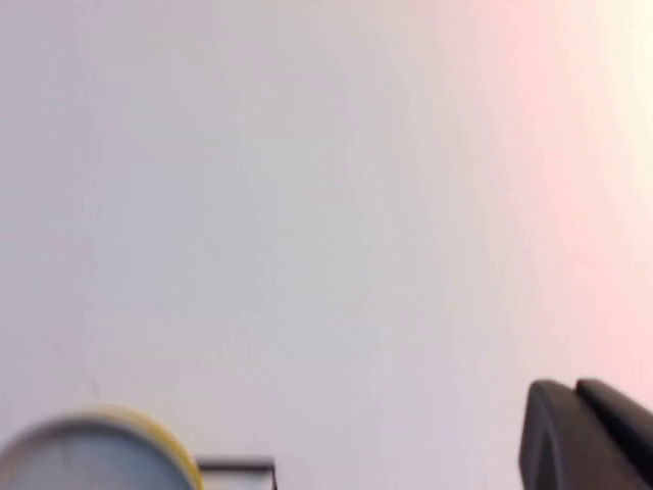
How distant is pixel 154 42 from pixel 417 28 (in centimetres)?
22.9

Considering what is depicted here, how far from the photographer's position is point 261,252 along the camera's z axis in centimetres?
52.2

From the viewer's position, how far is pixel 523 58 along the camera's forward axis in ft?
1.785

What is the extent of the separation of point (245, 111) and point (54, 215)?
7.19 inches

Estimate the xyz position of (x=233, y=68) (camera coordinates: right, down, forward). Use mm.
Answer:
(-74, -159, 538)

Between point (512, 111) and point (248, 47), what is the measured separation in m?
0.237

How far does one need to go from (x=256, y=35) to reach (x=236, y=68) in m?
0.035

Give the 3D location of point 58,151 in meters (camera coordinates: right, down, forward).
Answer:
(-0.219, -0.085, 0.526)

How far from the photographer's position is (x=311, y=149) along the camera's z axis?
0.533 metres

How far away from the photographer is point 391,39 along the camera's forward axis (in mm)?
543

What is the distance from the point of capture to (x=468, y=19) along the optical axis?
1.794 feet

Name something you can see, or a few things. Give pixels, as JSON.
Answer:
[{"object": "grey plate", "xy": [88, 459]}]

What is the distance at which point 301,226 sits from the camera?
0.525 metres

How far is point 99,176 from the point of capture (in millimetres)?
525

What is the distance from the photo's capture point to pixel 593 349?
51.8 cm
